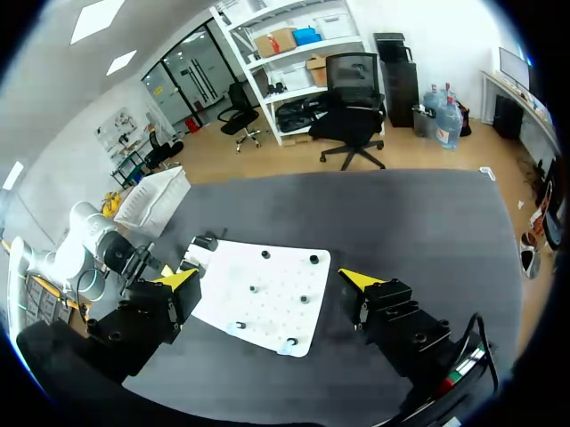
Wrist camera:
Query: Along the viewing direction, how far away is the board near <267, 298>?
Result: 0.254 m.
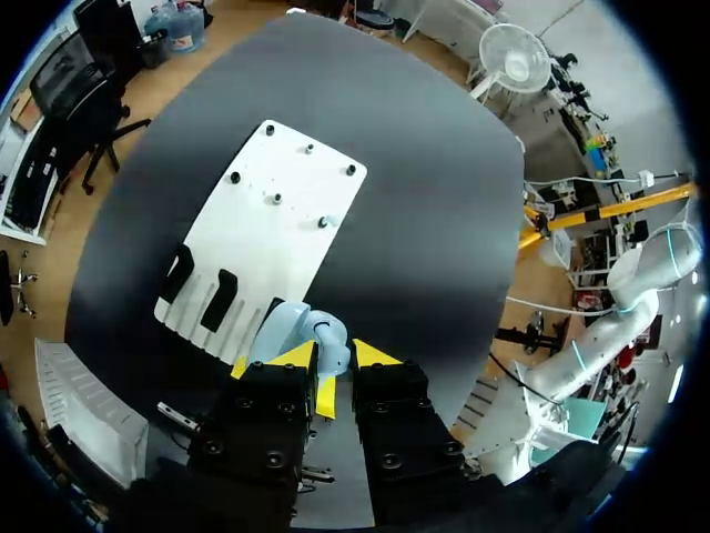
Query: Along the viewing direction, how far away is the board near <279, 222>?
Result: 0.264 m.
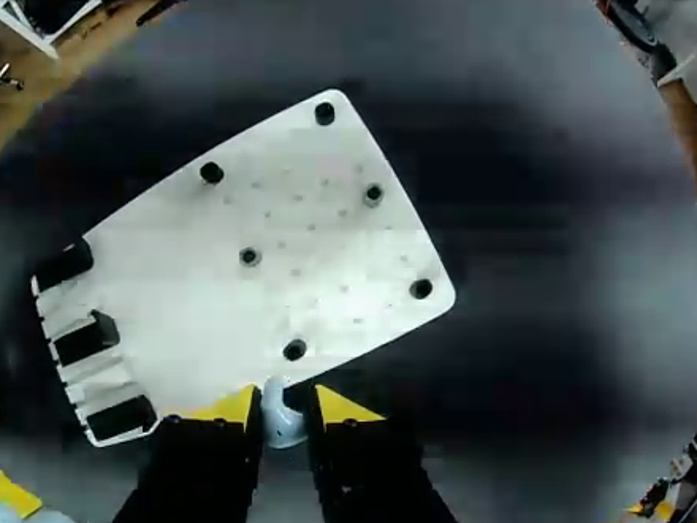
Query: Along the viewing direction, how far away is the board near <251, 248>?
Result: 0.196 m.
